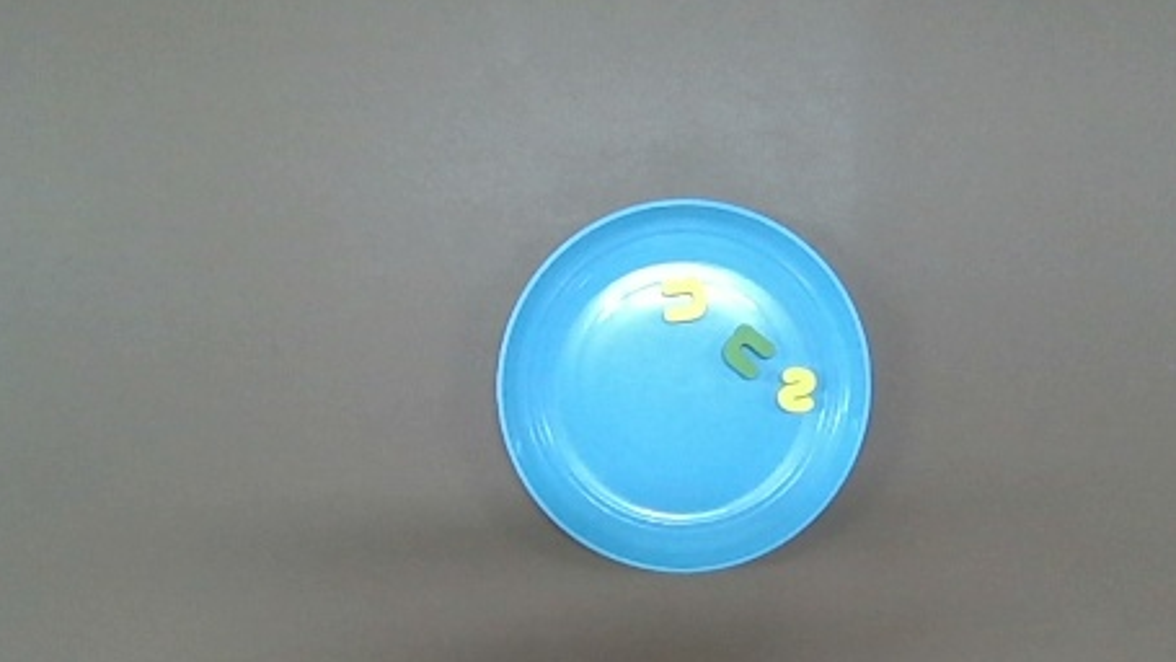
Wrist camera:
The estimated width of the blue plate near (626, 446) is twenty centimetres.
From the lens, the blue plate near (626, 446) is about fifty-five centimetres away.
